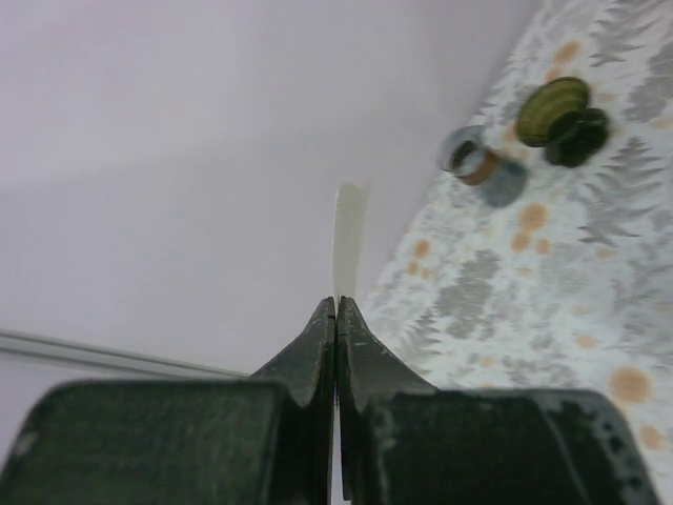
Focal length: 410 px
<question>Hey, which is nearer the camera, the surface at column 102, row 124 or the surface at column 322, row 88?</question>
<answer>the surface at column 102, row 124</answer>
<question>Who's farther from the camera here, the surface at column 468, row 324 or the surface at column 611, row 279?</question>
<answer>the surface at column 468, row 324</answer>
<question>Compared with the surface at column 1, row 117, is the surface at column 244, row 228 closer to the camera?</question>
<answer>no</answer>
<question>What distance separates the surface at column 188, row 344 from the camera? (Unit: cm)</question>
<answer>74.4 centimeters</answer>
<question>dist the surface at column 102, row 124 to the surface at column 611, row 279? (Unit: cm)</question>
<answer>69.9 centimeters</answer>
